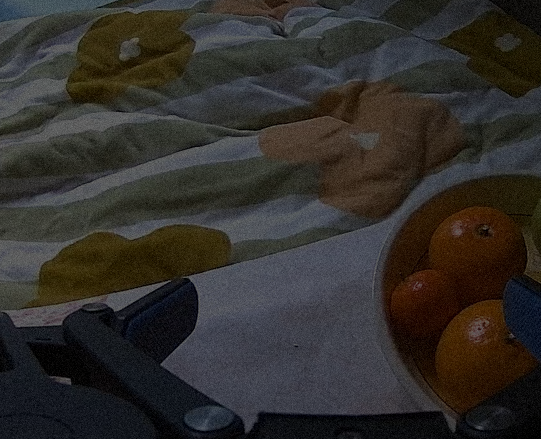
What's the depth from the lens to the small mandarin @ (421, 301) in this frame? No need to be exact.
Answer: approx. 24cm
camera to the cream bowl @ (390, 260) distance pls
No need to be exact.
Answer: approx. 27cm
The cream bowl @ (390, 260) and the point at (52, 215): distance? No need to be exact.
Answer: approx. 54cm
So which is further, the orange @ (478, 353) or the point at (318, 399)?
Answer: the point at (318, 399)
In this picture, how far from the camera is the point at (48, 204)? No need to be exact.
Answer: approx. 66cm
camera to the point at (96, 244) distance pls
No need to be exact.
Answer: approx. 59cm
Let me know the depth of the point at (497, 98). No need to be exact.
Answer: approx. 68cm
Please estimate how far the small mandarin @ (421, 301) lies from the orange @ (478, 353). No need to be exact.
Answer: approx. 5cm
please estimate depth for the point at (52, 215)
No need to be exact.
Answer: approx. 64cm
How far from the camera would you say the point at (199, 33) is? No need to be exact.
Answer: approx. 78cm
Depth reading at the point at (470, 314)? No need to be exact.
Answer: approx. 22cm
